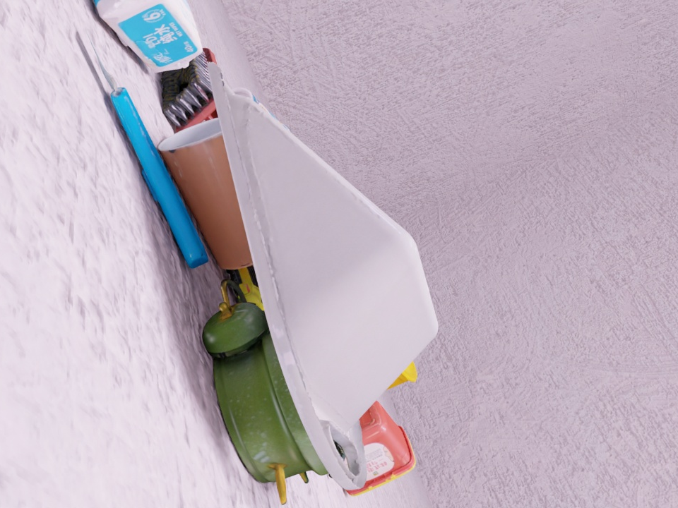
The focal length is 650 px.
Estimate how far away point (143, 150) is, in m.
0.46
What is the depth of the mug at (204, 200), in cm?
57.4
